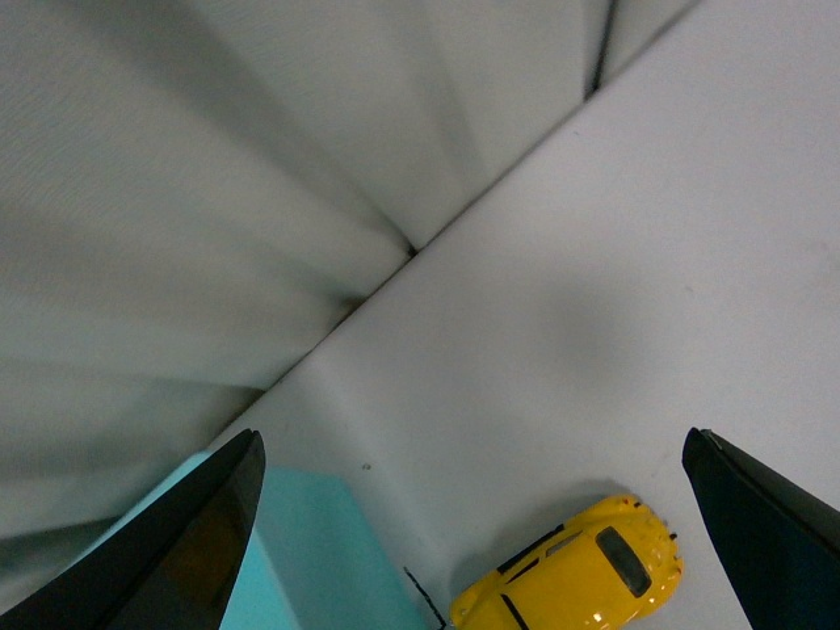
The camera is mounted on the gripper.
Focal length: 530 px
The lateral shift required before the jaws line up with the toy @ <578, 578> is 5.4cm right.
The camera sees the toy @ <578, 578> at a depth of 20.5cm.
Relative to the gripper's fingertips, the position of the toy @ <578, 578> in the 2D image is lower.
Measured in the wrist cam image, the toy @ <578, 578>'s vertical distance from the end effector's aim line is 12.1cm down.
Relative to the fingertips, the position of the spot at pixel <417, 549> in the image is lower.
